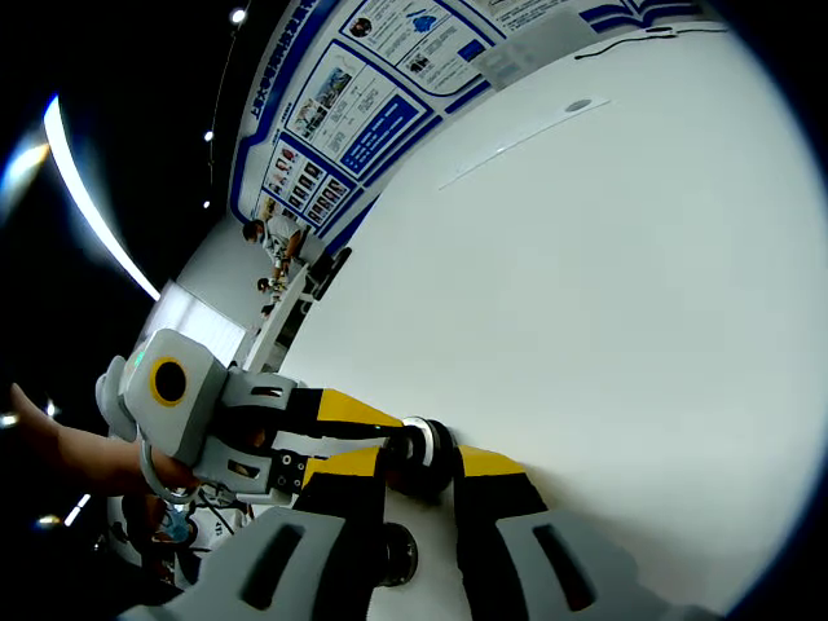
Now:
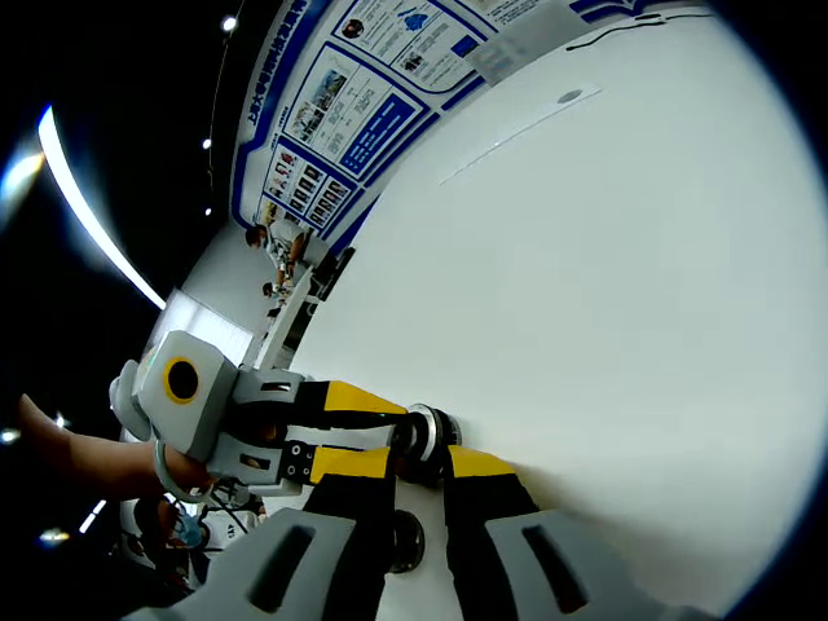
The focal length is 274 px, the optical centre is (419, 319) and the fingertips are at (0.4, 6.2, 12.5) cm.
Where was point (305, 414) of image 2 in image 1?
[297, 422]
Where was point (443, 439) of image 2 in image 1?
[441, 451]
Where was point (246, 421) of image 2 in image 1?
[235, 425]
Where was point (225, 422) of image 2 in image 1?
[213, 425]
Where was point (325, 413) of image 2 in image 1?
[317, 422]
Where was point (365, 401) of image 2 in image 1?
[359, 412]
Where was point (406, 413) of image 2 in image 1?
[402, 426]
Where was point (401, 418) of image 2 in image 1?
[397, 431]
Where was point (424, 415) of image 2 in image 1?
[421, 429]
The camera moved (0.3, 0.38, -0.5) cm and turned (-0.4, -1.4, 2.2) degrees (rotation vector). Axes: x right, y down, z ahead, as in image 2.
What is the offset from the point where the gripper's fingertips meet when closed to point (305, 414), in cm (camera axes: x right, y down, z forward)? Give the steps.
Match in image 1: (297, 422)
Lens distortion: too large to triangulate
Estimated depth ≈ 14.3 cm
Right of the camera ≈ -6.6 cm
Down from the camera ≈ 5.5 cm
Offset = (right, down, depth) - fingertips = (-6.6, 5.5, 14.3) - (0.4, 6.2, 12.5) = (-7.0, -0.7, 1.8) cm
Is that point where the fingertips would close? no
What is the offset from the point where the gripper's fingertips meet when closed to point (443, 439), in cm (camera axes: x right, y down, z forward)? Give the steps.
Match in image 1: (441, 451)
Lens distortion: too large to triangulate
Estimated depth ≈ 12.3 cm
Right of the camera ≈ 1.2 cm
Down from the camera ≈ 5.8 cm
Offset = (right, down, depth) - fingertips = (1.2, 5.8, 12.3) - (0.4, 6.2, 12.5) = (0.8, -0.4, -0.2) cm
Is that point where the fingertips would close? yes
